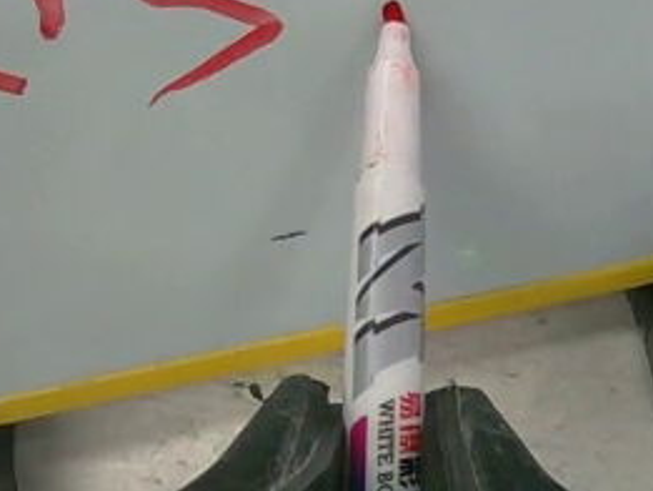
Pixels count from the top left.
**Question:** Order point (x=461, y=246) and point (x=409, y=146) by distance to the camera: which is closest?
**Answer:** Point (x=409, y=146)

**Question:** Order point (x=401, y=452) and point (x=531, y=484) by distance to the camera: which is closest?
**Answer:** Point (x=531, y=484)

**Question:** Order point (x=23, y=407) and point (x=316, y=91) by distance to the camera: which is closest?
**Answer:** Point (x=316, y=91)

